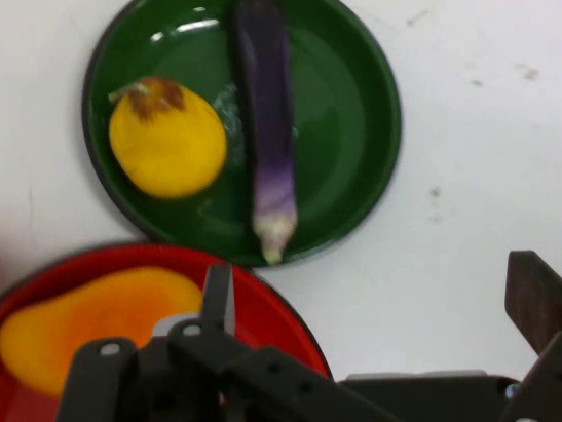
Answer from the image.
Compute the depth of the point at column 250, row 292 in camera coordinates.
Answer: Looks like 0.393 m.
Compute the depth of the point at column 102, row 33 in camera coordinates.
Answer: Looks like 0.467 m.
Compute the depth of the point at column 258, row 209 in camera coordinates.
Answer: Looks like 0.406 m.
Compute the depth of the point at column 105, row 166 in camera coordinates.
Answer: Looks like 0.411 m.
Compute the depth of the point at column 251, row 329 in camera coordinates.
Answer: Looks like 0.409 m.
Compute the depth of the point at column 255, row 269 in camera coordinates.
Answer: Looks like 0.433 m.
